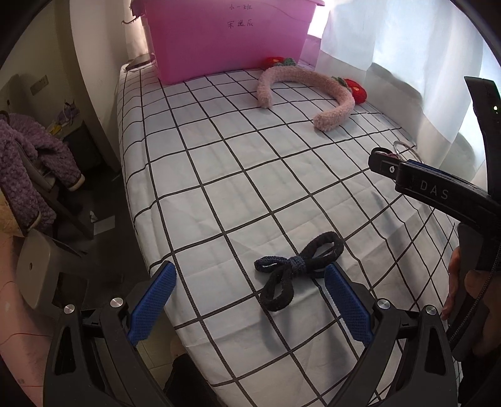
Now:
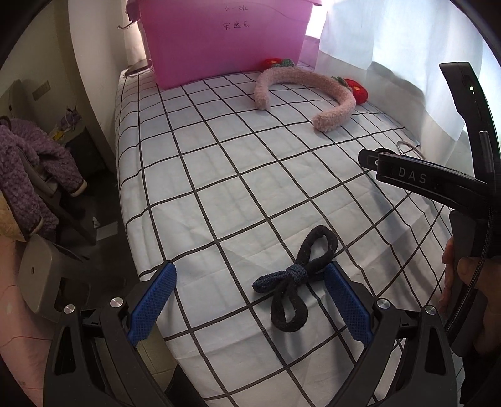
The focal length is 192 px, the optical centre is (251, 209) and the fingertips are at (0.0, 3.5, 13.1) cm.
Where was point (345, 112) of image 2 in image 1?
[344, 112]
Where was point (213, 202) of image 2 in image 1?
[220, 196]
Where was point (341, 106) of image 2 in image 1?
[341, 106]
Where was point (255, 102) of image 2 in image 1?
[258, 100]
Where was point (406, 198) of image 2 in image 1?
[400, 197]
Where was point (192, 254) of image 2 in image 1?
[200, 245]
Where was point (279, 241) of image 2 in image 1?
[282, 234]
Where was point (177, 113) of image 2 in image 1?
[181, 109]
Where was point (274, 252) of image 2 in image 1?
[278, 243]
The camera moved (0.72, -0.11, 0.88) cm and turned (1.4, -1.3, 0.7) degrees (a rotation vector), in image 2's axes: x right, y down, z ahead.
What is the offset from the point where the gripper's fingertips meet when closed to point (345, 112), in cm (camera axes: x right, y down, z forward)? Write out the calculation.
In image 1: (344, 112)
Lens distortion: too large to triangulate
Estimated depth ≈ 19.8 cm
Right of the camera ≈ 11.8 cm
Down from the camera ≈ -12.2 cm
Offset = (right, down, depth) - fingertips = (11.8, -12.2, 19.8) - (0.0, 3.5, 13.1) = (11.8, -15.7, 6.7) cm
Is that point where the fingertips would close? no
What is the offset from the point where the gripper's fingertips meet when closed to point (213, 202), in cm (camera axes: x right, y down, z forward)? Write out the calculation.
In image 1: (220, 196)
Lens distortion: small
Corrected for the turn = (220, 196) rotated by (-1.4, 1.3, -0.7) degrees = (224, 201)
Parallax in x = 224 - 213 = 11 px
Pixels from centre = 224 - 251 = -27 px
Depth = (focal length · move right - pixels from centre · move ahead) / parallax = (192 · 0.72 - (-27) · 0.88) / 11 = (138.24 - (-23.76)) / 11 = 162 / 11 = 14.7 cm
Right of the camera = (x - centre x) · depth / focal length = (213 - 251) · 14.7 / 192 = -2.9 cm
Down from the camera = (y - centre y) · depth / focal length = (202 - 209) · 14.7 / 192 = -0.5 cm
Offset = (right, down, depth) - fingertips = (-2.9, -0.5, 14.7) - (0.0, 3.5, 13.1) = (-2.9, -4.0, 1.6) cm
Is that point where the fingertips would close? no
